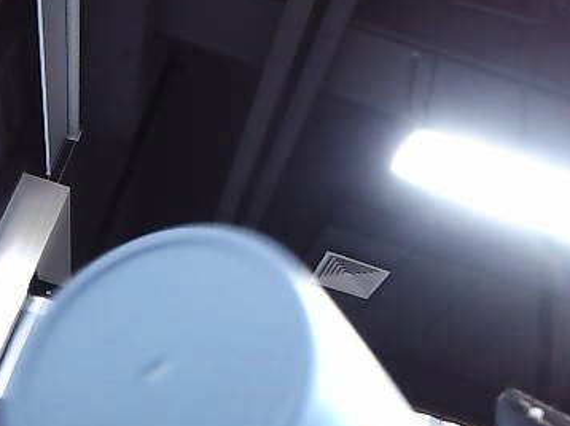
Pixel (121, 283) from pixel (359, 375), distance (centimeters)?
3.9 cm
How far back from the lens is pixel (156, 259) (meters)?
0.111 m
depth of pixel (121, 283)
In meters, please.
0.111 m
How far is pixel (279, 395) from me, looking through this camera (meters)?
0.092 m
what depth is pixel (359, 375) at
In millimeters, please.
104 mm
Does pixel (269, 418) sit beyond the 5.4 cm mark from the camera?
yep
